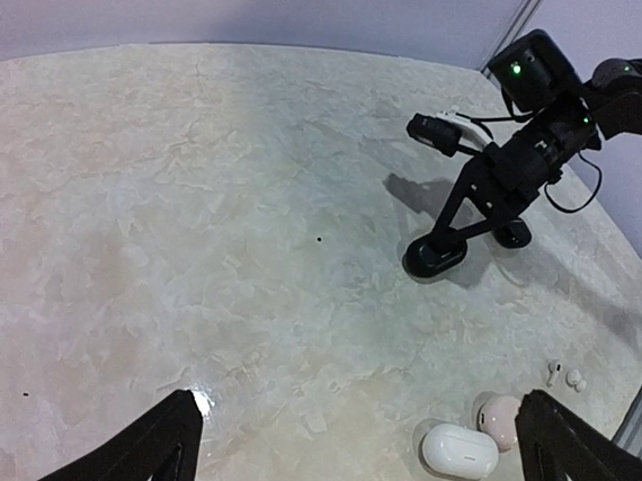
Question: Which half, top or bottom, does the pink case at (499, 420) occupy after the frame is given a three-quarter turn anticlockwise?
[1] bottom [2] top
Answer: [1] bottom

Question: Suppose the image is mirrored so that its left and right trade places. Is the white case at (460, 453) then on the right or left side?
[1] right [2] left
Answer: [2] left

